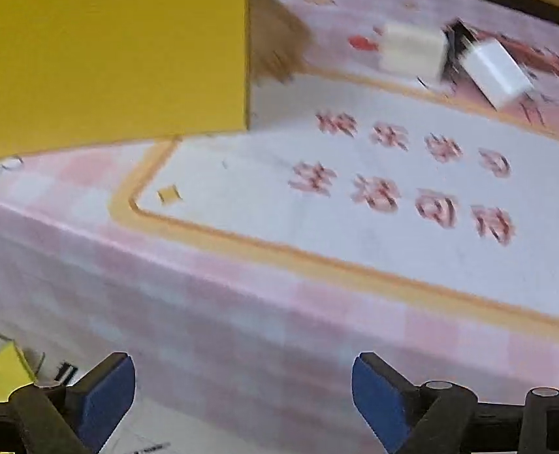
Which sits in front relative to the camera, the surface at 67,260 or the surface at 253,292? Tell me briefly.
The surface at 253,292 is in front.
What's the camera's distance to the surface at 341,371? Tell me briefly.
23.1 centimetres.
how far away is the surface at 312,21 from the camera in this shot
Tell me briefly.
Approximately 46.8 centimetres.
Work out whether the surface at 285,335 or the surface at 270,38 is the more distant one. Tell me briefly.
The surface at 270,38, I'd say.
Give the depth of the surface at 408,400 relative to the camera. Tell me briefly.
9.6 centimetres.
